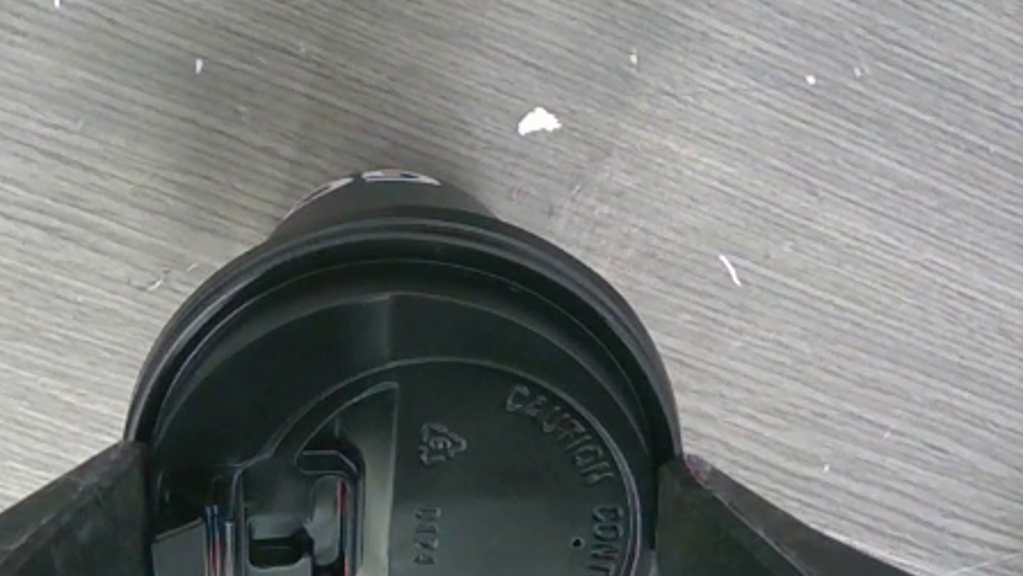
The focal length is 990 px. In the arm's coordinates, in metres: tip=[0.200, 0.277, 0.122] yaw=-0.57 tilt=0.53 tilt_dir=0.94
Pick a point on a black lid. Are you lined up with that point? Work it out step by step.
Black lid: at (405, 424)
Spot straight below the gripper: (404, 474)
Error right in the picture ~ 0.001 m
Error up in the picture ~ 0.011 m
Picture right, in the arm's axes = (cos(yaw), sin(yaw)) = (cos(-0.57), sin(-0.57)) = (0.842, -0.540)
Picture up, in the arm's axes = (-sin(yaw), cos(yaw)) = (0.540, 0.842)
Move = error right * picture right + error up * picture up = 0.001 * (0.842, -0.540) + 0.011 * (0.540, 0.842) = (0.007, 0.009) m
New position = tip + move = (0.200, 0.277) + (0.007, 0.009) = (0.207, 0.286) m
Distance to move = sqrt(0.007**2 + 0.009**2) = 0.011 m
Lined up (within 0.02 m)? 0.011 < 0.02, so yes
